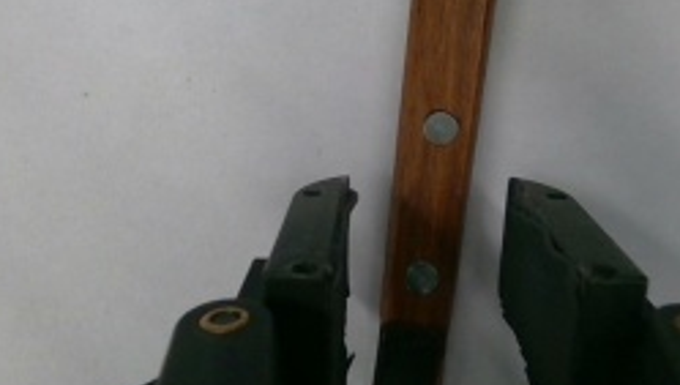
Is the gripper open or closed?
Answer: It is open.
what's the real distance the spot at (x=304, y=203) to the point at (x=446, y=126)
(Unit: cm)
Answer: About 3 cm.
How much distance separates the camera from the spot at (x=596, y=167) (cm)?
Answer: About 11 cm.
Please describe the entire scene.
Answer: A brown wooden handle with two round metal rivets lies on a plain, light grey surface. Two dark gripper fingers extend from the lower part of the view, one on each side of the handle. The handle continues beyond the top of the frame, and a dark section is visible at its lower end.
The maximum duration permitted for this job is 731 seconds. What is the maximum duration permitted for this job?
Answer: The maximum permitted duration is 731 seconds.
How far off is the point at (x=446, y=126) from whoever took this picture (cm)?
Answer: About 10 cm.
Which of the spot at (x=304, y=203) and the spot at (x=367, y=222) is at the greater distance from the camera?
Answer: The spot at (x=367, y=222).
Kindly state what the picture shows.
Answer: The picture shows a riveted wooden handle positioned between the dark fingers of a gripper above a pale surface.
